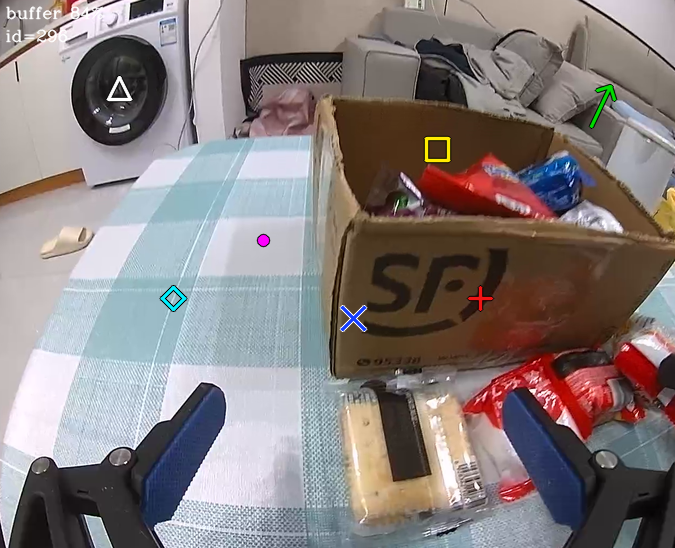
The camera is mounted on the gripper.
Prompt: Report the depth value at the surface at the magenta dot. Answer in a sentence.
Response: Its depth is about 349 mm.

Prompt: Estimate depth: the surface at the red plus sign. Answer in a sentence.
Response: It's about 170 mm away.

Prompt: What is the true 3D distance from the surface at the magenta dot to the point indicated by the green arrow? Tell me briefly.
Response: 2523 mm or so.

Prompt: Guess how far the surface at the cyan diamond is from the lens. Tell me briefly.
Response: 285 mm.

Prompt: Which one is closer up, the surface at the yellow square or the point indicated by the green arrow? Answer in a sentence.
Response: I'd say the surface at the yellow square.

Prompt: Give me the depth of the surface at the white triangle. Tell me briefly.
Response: Approximately 1449 mm.

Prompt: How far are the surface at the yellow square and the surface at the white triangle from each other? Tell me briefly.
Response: roughly 2090 mm

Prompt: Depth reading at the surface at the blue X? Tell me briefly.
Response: Close to 176 mm.

